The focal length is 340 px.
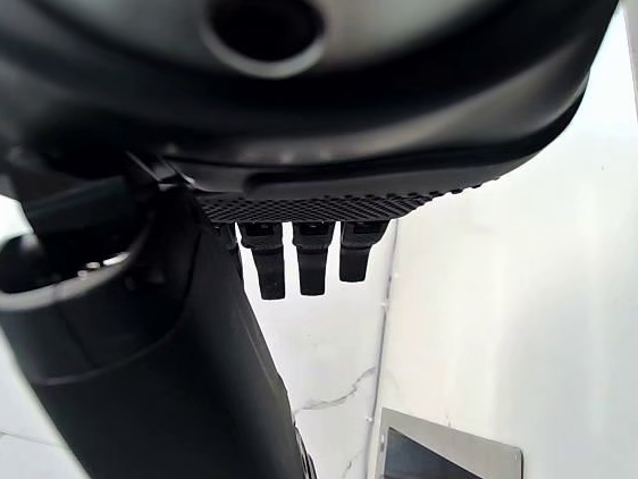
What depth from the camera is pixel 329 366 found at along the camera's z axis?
512mm

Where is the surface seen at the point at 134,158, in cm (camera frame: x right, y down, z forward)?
(-2.9, -1.3, 5.4)

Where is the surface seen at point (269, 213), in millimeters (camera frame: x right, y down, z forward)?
(-14, -7, 93)

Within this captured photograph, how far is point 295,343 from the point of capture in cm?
52.6

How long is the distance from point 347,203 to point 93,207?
5.4cm

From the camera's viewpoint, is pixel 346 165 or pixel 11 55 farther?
pixel 346 165

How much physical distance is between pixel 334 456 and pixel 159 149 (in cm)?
53.2

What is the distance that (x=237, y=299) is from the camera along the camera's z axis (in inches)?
2.63

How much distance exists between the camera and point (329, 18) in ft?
0.149

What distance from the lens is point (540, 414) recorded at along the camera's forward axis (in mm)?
203

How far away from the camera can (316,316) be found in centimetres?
53.8

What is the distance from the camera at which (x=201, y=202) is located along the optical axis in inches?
3.14

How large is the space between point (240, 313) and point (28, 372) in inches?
1.29

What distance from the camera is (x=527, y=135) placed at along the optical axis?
0.062m

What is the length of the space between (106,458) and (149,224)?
0.127 ft

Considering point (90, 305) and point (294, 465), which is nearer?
point (90, 305)

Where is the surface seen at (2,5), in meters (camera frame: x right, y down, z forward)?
(-0.036, -0.027, 0.038)

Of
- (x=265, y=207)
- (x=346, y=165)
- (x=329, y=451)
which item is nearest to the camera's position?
(x=346, y=165)

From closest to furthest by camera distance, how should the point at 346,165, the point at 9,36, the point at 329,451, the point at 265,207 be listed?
the point at 9,36
the point at 346,165
the point at 265,207
the point at 329,451

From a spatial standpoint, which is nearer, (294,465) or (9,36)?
(9,36)

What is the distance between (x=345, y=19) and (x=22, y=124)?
0.046 meters

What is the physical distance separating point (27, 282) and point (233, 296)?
0.032m

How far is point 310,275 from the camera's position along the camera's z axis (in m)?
0.182
